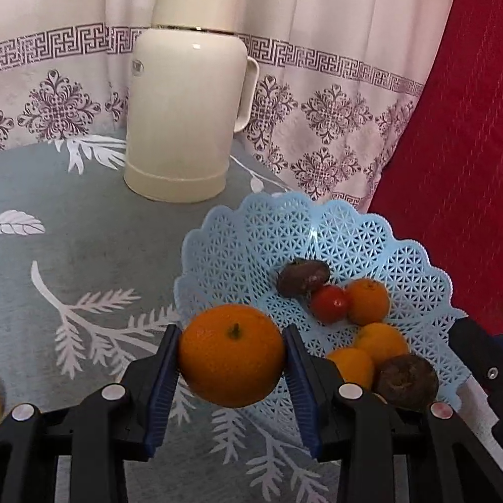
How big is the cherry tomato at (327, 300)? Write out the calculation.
True span ≈ 2.8 cm
Opposite edges: (321, 287), (338, 321)
Span in the image = √((338 − 321)² + (321 − 287)²) = 38 px
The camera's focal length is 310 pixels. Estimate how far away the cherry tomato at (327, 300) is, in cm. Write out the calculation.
Distance from the camera = focal length × true span / span in the image = 310 × 2.8 / 38 = 22.8 cm
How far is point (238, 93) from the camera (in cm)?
30.1
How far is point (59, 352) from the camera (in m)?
0.176
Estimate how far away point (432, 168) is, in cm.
81.7
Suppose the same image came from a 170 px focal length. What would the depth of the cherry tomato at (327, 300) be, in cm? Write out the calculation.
Distance from the camera = focal length × true span / span in the image = 170 × 2.8 / 38 = 12.5 cm
